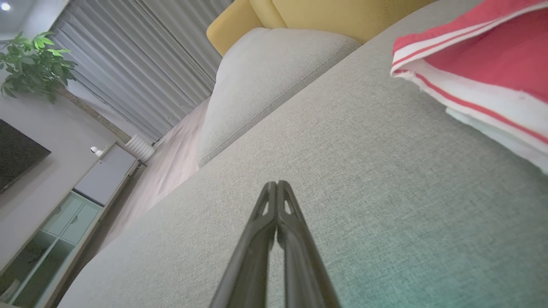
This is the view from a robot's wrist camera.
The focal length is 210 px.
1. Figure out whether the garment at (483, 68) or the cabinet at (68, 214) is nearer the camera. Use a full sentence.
Comparing the cabinet at (68, 214) with the garment at (483, 68), the nearer to the camera is the garment.
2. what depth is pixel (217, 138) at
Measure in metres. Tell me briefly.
The z-distance from the camera to pixel (217, 138) is 0.589 metres.
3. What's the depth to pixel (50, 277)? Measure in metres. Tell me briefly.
Pixel (50, 277) is at a depth of 1.489 metres.
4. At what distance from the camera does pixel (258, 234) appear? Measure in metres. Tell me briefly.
Along the camera's viewing axis, pixel (258, 234) is 0.073 metres out.
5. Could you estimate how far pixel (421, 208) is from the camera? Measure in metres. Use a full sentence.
Seen from the camera, pixel (421, 208) lies at a depth of 0.128 metres.
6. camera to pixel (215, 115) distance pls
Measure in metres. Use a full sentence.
From the viewpoint of this photo, pixel (215, 115) is 0.693 metres away.
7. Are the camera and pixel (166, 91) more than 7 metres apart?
No.
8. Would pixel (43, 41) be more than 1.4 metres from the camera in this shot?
Yes.
